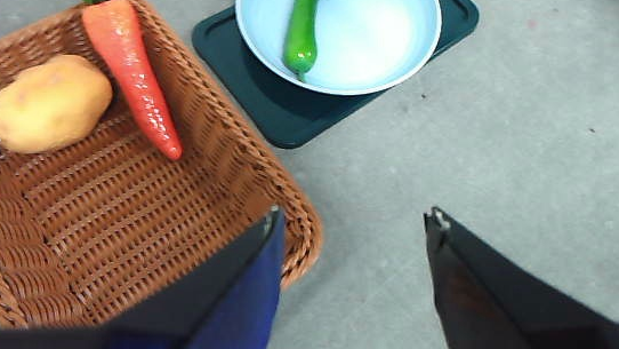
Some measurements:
> am I lined up on the glossy dark-green pepper to within 3.6cm
no
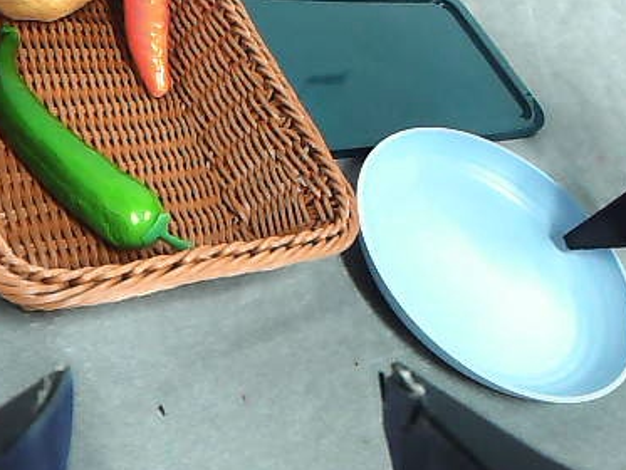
> am I lined up on the glossy dark-green pepper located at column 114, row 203 to within 5cm
no
